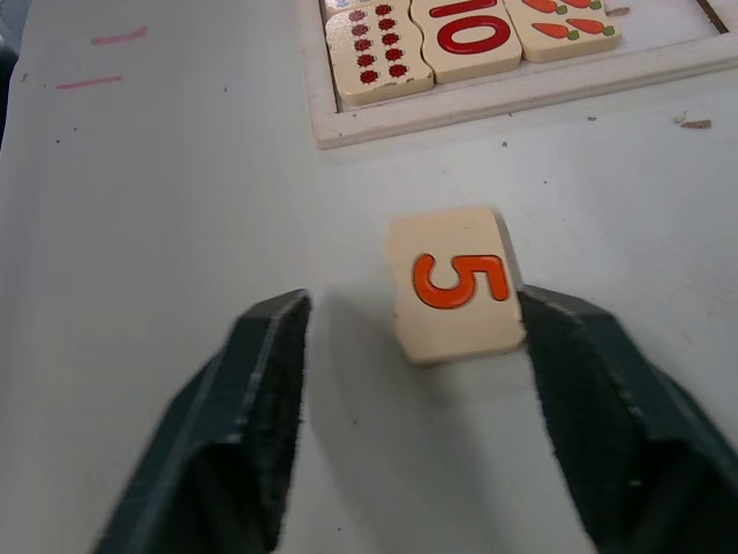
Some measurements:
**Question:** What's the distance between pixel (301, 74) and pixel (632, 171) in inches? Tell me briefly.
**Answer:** I get 3.9in.

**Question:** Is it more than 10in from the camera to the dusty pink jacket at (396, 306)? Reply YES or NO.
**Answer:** There isn't a dusty pink jacket in this view.

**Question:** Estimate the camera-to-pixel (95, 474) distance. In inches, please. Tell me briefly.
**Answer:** 4.0in from the camera.

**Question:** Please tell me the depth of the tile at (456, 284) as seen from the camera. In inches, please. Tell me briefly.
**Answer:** Around 4.3in.

